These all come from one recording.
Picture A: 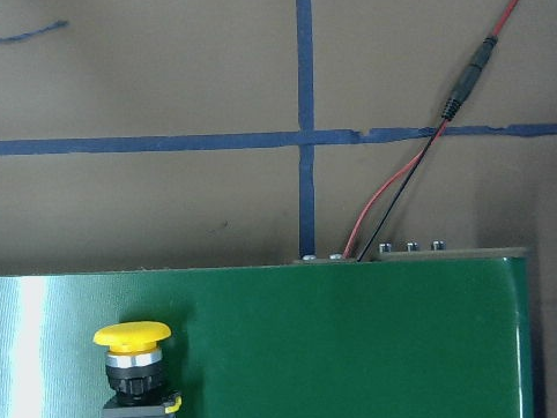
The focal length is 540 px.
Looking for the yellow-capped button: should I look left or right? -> left
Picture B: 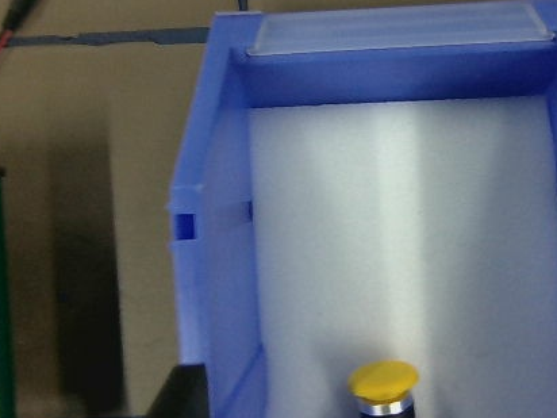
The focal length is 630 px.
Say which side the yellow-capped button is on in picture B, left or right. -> right
